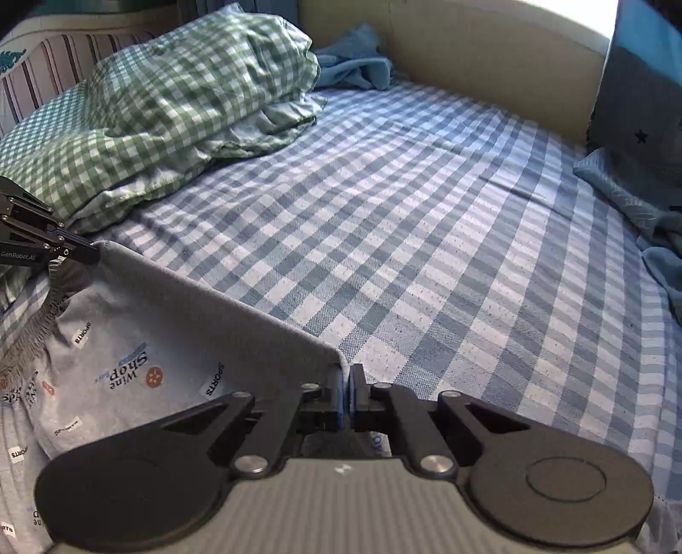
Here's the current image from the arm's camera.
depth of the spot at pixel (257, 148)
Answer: It's about 0.395 meters away.
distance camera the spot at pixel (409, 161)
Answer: 0.400 meters or so.
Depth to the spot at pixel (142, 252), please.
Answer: Estimated at 0.293 meters.
